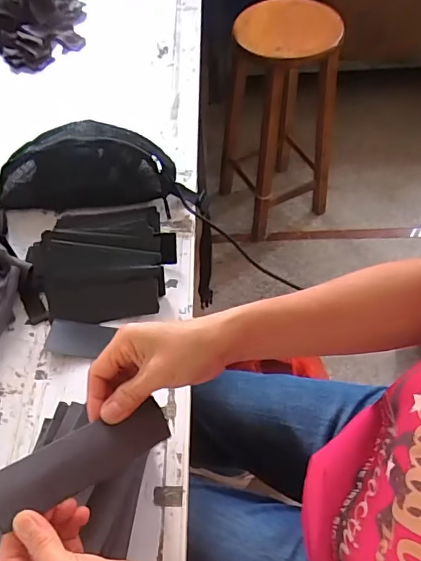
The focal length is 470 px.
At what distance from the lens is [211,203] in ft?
5.704

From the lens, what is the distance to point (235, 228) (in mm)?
1750

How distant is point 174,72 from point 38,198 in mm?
429

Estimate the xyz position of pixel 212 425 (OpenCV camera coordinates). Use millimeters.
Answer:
(3, 202, 635)

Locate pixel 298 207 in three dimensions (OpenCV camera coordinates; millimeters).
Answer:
(323, -259, 1794)

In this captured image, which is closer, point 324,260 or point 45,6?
point 45,6

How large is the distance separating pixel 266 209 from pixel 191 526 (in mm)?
1335

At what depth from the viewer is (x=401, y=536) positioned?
0.906 feet

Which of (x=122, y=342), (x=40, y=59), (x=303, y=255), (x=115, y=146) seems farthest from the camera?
(x=303, y=255)

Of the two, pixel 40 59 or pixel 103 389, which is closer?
pixel 103 389

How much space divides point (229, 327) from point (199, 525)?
289 mm

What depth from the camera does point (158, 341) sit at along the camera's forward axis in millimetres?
381

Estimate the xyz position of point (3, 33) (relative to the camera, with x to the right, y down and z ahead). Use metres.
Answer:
(-0.415, -0.485, 1.009)

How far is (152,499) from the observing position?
497mm

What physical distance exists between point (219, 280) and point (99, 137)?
948mm

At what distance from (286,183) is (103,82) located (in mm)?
867

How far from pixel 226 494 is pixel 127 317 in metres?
0.270

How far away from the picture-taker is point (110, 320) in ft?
2.085

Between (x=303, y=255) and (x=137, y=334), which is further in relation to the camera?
(x=303, y=255)

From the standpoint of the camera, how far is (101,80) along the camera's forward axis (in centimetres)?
106.4

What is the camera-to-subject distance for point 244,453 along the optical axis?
0.650 meters

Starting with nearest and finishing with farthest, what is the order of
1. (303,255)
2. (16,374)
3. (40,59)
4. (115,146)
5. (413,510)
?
(413,510), (16,374), (115,146), (40,59), (303,255)

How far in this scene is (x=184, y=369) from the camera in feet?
1.263
